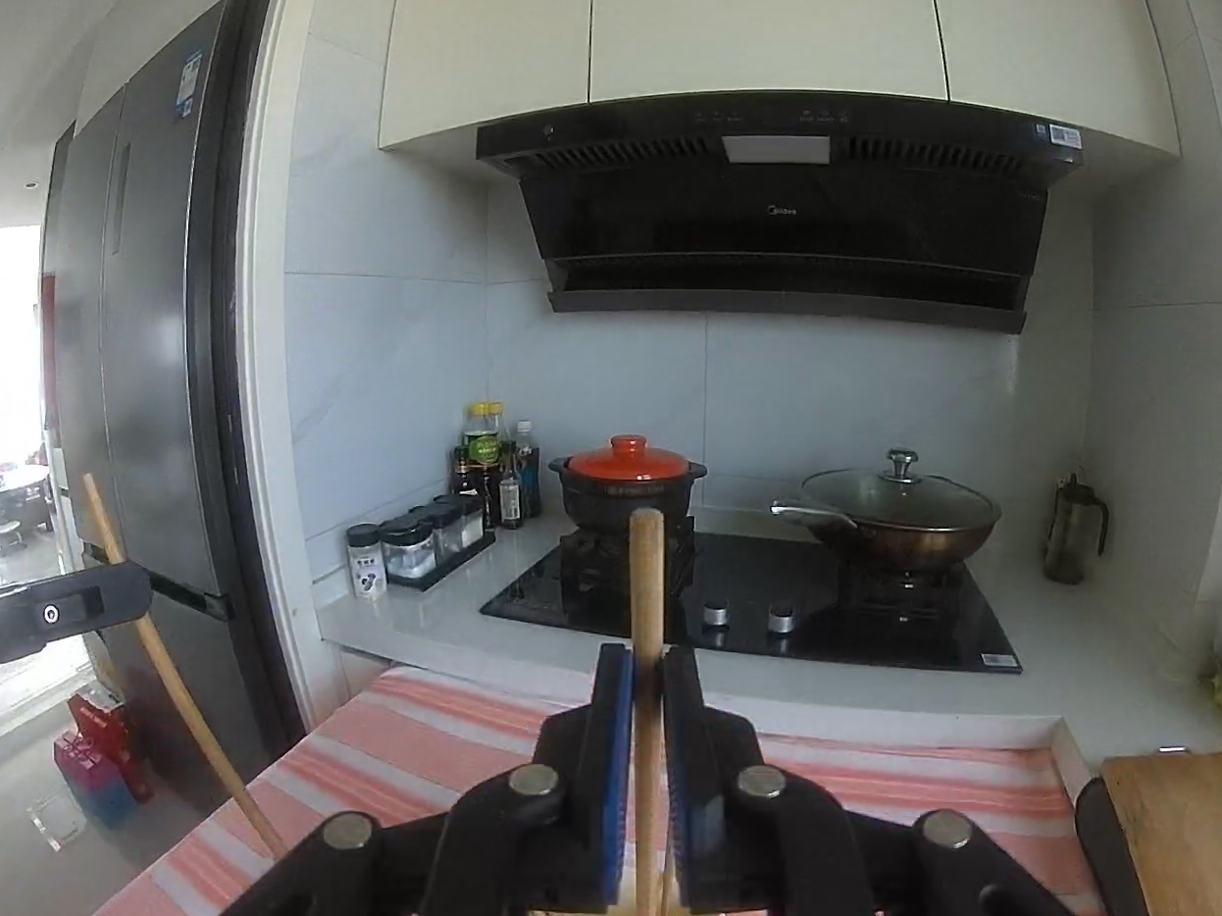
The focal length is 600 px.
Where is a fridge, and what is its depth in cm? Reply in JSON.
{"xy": [143, 457], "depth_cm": 81.6}
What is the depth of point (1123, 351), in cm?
77.3
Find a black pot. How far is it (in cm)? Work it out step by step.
Pixel: (595, 501)
Opposite edges: (562, 494), (689, 498)
Size in the image = sqrt((689 - 562)**2 + (498 - 494)**2) = 127 px
Real size ~ 19.7 cm
Distance = focal length * real size / size in the image = 600 * 19.7 / 127 = 93.1 cm
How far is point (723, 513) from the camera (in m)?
1.20
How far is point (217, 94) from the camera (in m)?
0.55
